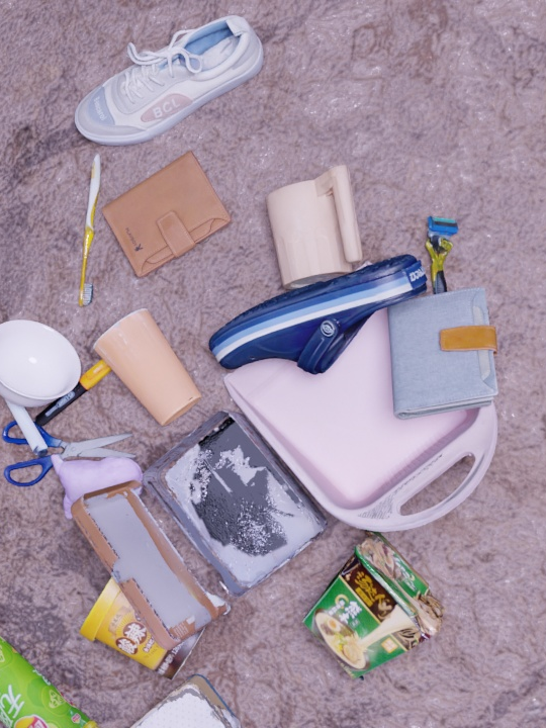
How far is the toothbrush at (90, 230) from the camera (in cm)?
114.0
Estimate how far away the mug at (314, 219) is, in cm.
101.5
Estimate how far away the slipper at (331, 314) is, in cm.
98.6
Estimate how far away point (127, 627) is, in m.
0.969
